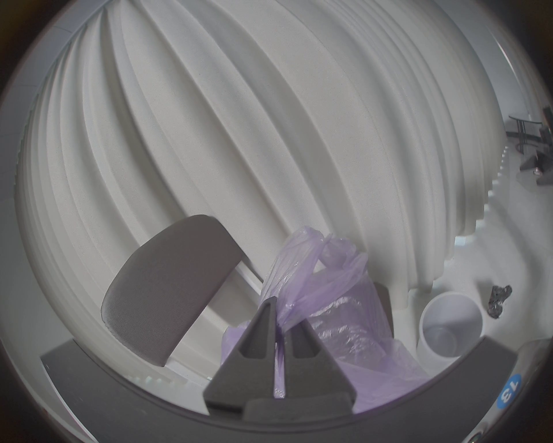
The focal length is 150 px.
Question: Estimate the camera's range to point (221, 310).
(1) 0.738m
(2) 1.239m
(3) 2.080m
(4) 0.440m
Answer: (4) 0.440m

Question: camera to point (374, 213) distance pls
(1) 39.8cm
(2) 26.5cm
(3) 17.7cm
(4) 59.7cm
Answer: (1) 39.8cm

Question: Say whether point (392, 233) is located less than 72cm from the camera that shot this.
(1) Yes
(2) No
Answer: (1) Yes

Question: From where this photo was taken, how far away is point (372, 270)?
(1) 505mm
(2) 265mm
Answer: (1) 505mm

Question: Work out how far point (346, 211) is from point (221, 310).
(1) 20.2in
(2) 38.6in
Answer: (1) 20.2in

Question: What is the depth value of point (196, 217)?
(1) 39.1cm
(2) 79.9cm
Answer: (1) 39.1cm

